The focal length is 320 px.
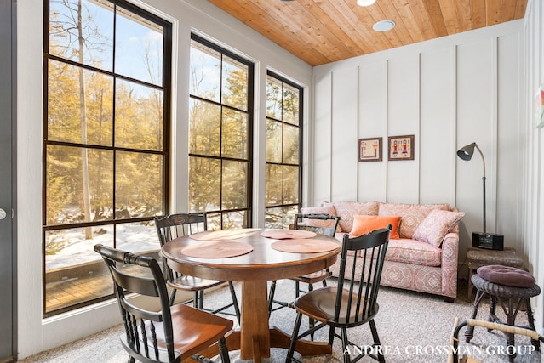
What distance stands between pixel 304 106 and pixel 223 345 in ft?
13.0

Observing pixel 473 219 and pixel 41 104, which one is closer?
pixel 41 104

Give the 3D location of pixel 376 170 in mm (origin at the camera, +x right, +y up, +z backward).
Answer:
(1460, 154, -4447)

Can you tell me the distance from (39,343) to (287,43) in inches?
154

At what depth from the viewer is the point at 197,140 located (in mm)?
3214

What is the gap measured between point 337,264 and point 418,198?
1.47 meters

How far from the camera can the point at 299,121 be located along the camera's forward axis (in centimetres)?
491

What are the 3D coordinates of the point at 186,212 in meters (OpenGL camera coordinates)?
(-0.81, -0.29, -3.04)

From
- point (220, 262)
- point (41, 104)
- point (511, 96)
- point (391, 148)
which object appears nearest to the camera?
point (220, 262)

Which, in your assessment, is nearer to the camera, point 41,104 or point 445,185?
point 41,104

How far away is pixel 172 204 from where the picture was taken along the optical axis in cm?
292

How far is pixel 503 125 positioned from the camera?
3.64 meters

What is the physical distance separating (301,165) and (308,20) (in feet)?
6.81

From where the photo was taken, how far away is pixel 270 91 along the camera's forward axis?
169 inches

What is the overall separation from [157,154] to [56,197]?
870 mm

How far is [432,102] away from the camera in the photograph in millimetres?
4064

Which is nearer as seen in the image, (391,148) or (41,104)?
(41,104)

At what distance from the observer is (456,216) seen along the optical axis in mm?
3238

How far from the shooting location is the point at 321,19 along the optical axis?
3.49 m

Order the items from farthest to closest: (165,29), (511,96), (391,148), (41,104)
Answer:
(391,148) > (511,96) > (165,29) > (41,104)

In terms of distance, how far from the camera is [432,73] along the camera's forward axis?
406 cm

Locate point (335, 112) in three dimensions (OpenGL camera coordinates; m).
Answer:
(0.96, 1.04, -4.81)

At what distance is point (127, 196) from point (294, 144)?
109 inches
